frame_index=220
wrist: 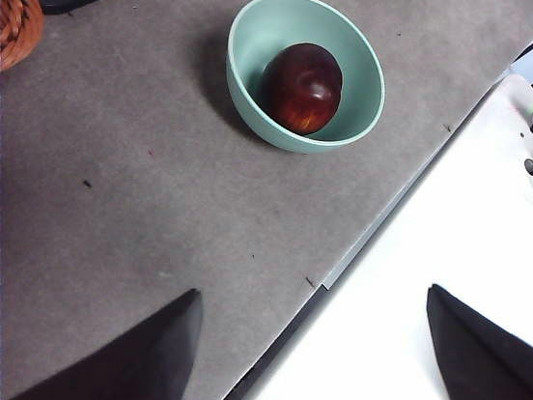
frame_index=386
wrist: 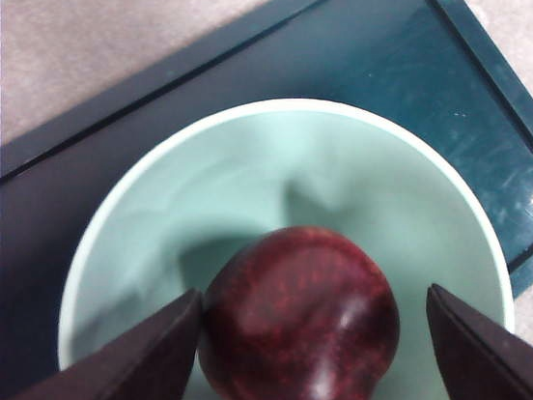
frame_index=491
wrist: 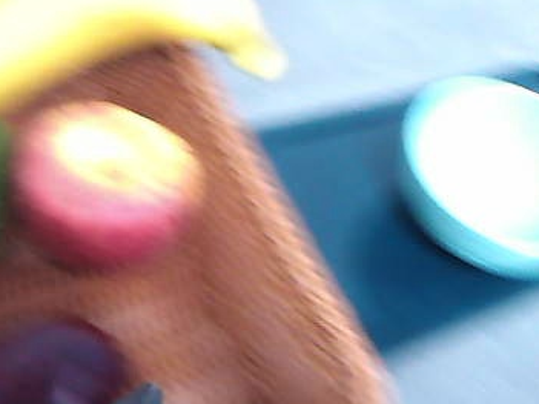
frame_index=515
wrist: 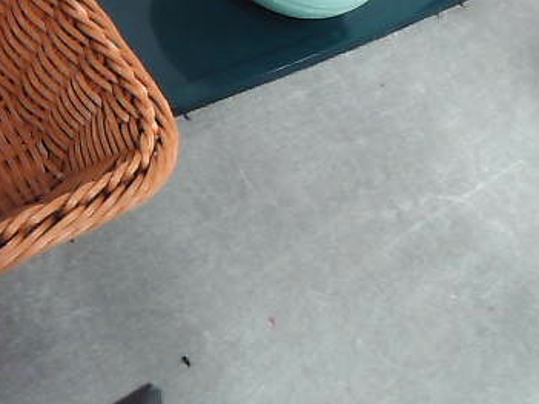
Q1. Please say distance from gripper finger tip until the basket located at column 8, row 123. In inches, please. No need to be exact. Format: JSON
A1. {"result_in": 10}

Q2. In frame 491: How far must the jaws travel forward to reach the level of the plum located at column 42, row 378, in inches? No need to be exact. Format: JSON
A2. {"result_in": 4}

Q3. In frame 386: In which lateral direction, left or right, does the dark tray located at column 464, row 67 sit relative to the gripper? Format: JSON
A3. {"result": "right"}

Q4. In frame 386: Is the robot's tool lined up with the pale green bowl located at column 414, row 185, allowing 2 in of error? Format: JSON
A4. {"result": true}

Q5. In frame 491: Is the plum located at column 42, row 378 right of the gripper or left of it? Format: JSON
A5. {"result": "left"}

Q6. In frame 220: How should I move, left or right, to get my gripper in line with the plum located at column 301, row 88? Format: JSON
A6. {"result": "left"}

